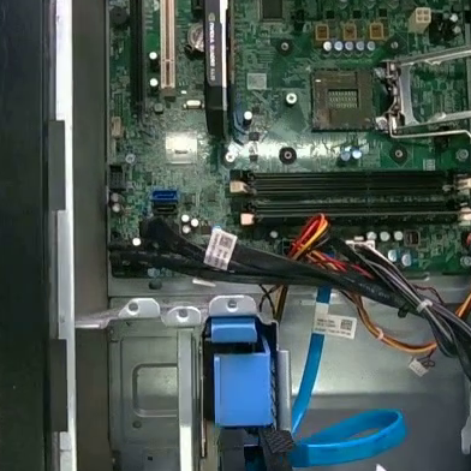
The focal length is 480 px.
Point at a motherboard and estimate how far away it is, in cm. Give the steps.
Position in the image: (255, 123)
Edge pixels: (109, 125), (461, 125)
Size in pixels = 461 - 109 = 352 px
Actual size ≈ 23.2 cm
Distance from the camera = focal length · actual size / size in pixels = 480 · 23.2 / 352 = 31.6 cm
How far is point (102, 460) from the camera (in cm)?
28.9
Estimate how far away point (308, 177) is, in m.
0.312
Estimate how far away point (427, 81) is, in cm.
32.2
